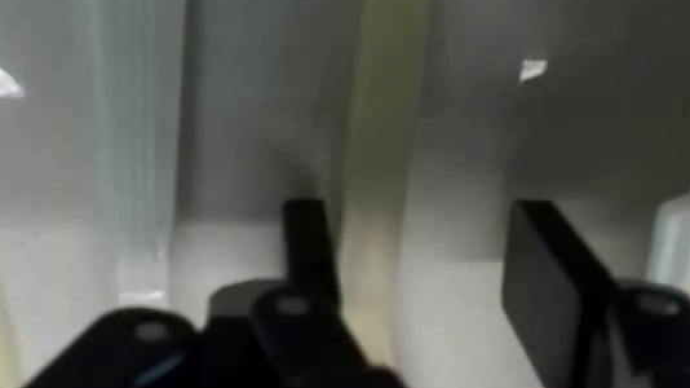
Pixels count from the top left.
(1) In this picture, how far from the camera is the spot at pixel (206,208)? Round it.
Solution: Estimated at 17 centimeters.
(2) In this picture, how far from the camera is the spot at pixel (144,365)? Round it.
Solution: Estimated at 11 centimeters.
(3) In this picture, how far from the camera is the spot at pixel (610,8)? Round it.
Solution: Estimated at 16 centimeters.
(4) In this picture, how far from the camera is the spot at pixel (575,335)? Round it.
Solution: Estimated at 14 centimeters.
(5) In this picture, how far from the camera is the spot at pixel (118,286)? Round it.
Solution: Estimated at 17 centimeters.
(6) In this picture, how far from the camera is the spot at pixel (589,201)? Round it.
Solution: Estimated at 18 centimeters.
